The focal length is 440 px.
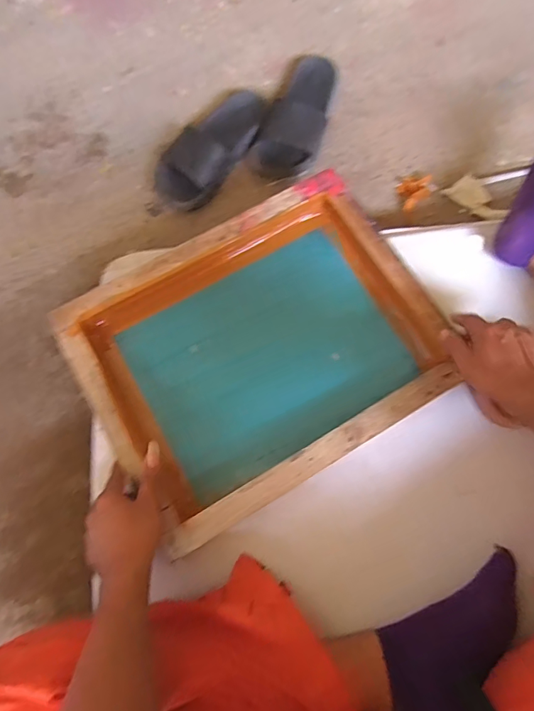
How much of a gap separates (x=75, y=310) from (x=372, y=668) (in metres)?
0.564

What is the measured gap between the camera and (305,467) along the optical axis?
0.560m

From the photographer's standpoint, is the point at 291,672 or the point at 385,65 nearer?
the point at 291,672

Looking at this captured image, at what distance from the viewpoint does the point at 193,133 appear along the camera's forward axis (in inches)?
27.65

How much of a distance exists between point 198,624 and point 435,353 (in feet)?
1.452

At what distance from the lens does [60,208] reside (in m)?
0.770

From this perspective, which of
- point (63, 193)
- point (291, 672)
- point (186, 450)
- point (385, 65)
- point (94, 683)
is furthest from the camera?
point (385, 65)

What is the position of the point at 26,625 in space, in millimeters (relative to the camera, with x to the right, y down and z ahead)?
(-324, 363, 590)

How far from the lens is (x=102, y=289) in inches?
24.31

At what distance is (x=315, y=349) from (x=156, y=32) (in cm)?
71.5

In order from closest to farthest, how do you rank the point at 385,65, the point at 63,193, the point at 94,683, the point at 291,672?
1. the point at 94,683
2. the point at 291,672
3. the point at 63,193
4. the point at 385,65

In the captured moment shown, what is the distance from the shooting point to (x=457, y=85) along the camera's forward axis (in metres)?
0.827

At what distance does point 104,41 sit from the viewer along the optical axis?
0.854 meters

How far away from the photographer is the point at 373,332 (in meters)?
0.632

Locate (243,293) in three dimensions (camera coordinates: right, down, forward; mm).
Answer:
(-34, -90, 640)

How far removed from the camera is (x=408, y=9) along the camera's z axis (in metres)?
0.878

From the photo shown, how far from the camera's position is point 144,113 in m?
0.817

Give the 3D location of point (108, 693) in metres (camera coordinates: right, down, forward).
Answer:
(-0.125, 0.267, 0.347)

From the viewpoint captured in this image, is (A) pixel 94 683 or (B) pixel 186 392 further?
(B) pixel 186 392

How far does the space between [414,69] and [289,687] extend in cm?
101.7

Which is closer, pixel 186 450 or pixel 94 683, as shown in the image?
pixel 94 683

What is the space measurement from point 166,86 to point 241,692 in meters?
0.954

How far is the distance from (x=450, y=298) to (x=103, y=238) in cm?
58.9
